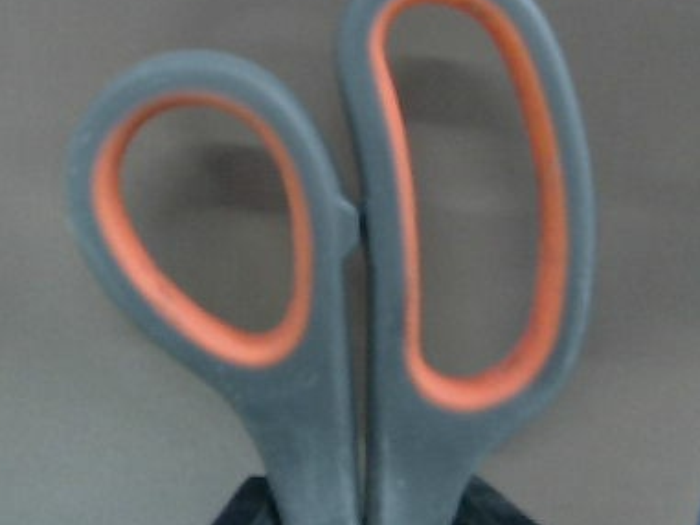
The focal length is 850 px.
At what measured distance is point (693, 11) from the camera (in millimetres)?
152

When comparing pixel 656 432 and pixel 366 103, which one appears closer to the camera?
pixel 366 103

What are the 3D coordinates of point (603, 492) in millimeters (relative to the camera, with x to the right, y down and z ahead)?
(49, 45, 173)

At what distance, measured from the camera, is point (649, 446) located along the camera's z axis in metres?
0.171

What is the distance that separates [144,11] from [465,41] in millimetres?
57

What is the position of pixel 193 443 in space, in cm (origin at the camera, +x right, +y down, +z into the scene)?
(-3.0, 3.5, 16.6)

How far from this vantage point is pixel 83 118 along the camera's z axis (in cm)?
14.5

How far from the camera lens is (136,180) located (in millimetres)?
154

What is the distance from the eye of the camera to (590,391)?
16.8 centimetres

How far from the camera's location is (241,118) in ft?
0.486

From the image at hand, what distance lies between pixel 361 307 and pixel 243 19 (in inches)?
2.26

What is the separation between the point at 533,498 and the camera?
172 millimetres

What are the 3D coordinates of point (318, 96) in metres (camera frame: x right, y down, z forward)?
(-0.006, -0.030, 0.152)

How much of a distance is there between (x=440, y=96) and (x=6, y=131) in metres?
0.079

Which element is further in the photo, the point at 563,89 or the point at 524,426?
the point at 524,426

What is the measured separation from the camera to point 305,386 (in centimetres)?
14.9

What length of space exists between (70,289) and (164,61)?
0.047m

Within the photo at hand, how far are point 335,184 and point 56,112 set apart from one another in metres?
0.052

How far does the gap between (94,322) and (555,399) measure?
8.9 cm

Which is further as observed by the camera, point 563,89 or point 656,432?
point 656,432

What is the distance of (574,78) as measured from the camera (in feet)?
0.504
